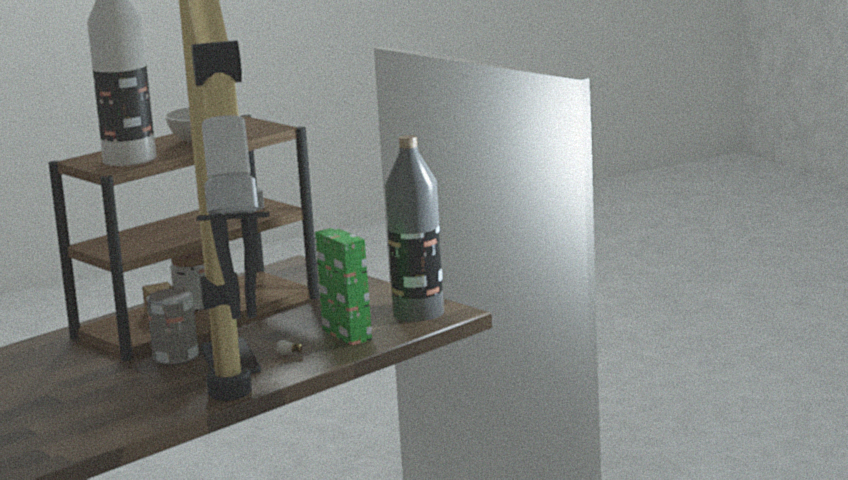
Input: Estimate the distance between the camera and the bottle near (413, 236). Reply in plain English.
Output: The range from the camera to the bottle near (413, 236) is 2.97 m.
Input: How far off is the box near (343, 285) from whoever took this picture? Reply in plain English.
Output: The scene depth at the box near (343, 285) is 2.90 m.
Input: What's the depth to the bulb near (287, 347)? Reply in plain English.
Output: Along the camera's viewing axis, the bulb near (287, 347) is 2.89 m out.
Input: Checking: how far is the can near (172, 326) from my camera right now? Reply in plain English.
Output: From the lens, the can near (172, 326) is about 2.86 m away.
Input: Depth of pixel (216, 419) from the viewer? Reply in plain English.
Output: Pixel (216, 419) has a depth from the camera of 2.68 m.
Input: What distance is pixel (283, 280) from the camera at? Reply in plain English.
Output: The photo places pixel (283, 280) at a depth of 3.22 m.
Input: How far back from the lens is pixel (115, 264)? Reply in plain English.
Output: The depth of pixel (115, 264) is 2.87 m.
